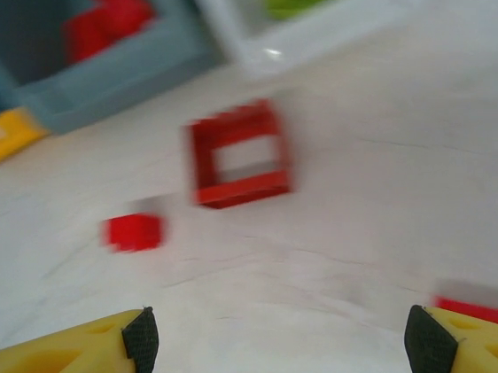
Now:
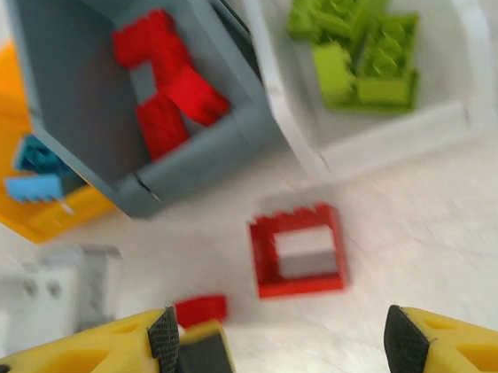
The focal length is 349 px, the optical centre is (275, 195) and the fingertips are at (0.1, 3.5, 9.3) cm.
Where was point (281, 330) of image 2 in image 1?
[220, 245]
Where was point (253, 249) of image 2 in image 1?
[190, 153]
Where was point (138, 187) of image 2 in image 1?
[55, 90]
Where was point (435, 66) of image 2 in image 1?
out of view
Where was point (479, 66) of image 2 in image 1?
out of view
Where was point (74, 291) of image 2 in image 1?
out of view
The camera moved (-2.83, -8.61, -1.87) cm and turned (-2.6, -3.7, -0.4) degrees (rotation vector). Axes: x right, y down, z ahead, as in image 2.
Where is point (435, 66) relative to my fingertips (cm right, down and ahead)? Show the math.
Match in image 1: out of view, so can't triangulate
Depth ≈ 25.2 cm
Right of the camera ≈ 11.7 cm
Down from the camera ≈ -9.4 cm
Offset = (right, down, depth) - fingertips = (11.7, -9.4, 25.2) - (0.1, 3.5, 9.3) = (11.6, -12.9, 15.9) cm
Is that point where the fingertips would close? no
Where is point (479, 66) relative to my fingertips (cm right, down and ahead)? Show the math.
Match in image 1: out of view, so can't triangulate
Depth ≈ 18.6 cm
Right of the camera = (x - centre x) · depth / focal length = (479 - 275) · 18.6 / 349 = 10.9 cm
Down from the camera = (y - centre y) · depth / focal length = (66 - 195) · 18.6 / 349 = -6.9 cm
Offset = (right, down, depth) - fingertips = (10.9, -6.9, 18.6) - (0.1, 3.5, 9.3) = (10.8, -10.4, 9.3) cm
Is that point where the fingertips would close? no
